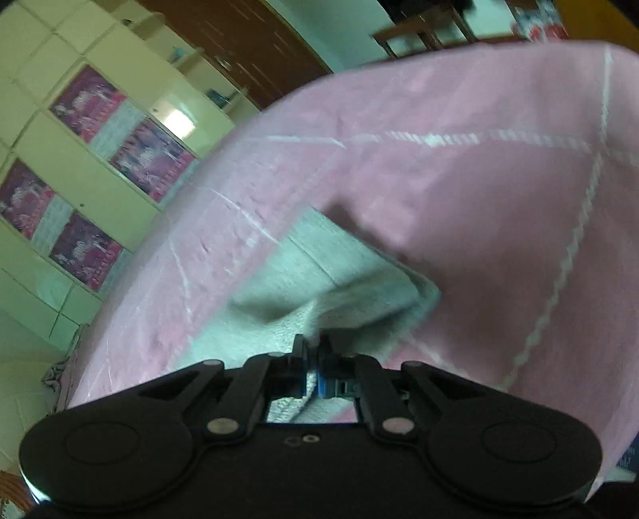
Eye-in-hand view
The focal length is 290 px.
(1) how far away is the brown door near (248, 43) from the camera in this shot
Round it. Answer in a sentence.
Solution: The camera is separated from the brown door near (248, 43) by 70 in.
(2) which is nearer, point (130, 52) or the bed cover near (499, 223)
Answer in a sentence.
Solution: Comparing point (130, 52) and the bed cover near (499, 223), the smaller distance from the camera belongs to the bed cover near (499, 223).
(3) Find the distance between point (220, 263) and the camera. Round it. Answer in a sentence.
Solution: Point (220, 263) has a depth from the camera of 15 in.
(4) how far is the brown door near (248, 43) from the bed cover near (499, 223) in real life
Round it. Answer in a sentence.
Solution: From the bed cover near (499, 223) to the brown door near (248, 43) it is 95 in.
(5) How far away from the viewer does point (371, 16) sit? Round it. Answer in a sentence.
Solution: The range from the camera to point (371, 16) is 56 in.
